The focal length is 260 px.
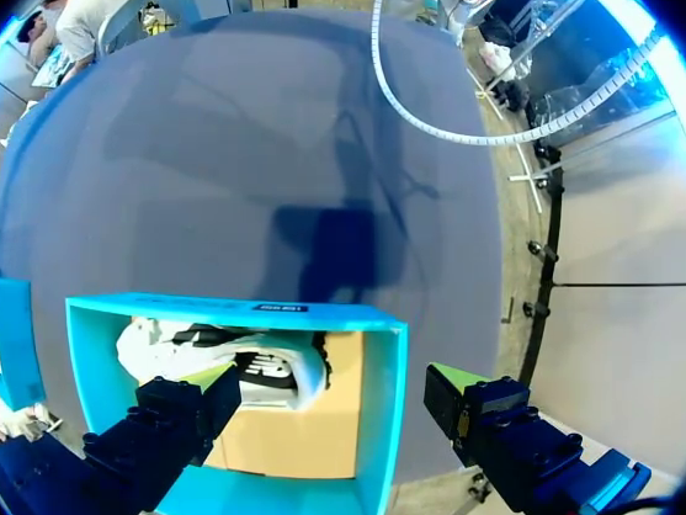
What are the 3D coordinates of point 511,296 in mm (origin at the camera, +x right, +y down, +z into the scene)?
(967, 211, 1255)

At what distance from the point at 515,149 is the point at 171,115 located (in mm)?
1836

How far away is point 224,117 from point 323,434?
51.1 cm

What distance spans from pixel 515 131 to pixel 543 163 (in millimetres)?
317

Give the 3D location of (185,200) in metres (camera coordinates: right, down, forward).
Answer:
(-0.231, -0.087, 0.327)

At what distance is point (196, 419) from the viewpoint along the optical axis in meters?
0.06

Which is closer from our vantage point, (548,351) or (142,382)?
(142,382)

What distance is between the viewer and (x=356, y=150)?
0.36m

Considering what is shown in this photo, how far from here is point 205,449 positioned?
0.06 m

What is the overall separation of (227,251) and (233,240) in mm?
17

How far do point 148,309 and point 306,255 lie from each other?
20.9cm

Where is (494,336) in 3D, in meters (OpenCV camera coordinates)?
(0.255, 0.130, 0.369)

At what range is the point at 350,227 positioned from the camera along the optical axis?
0.35 meters

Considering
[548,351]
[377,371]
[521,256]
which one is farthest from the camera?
[521,256]

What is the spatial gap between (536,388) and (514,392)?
157.0 cm

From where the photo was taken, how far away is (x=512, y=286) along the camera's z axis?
1.26 m

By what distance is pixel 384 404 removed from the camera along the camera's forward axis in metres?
0.23

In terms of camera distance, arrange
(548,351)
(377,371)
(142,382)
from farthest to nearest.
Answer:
(548,351) → (142,382) → (377,371)

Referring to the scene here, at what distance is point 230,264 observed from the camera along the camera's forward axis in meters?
0.33

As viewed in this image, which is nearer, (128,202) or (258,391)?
(258,391)

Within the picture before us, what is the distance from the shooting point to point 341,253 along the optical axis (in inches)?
13.72

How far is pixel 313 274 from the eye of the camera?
1.121ft

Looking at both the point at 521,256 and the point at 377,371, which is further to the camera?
the point at 521,256
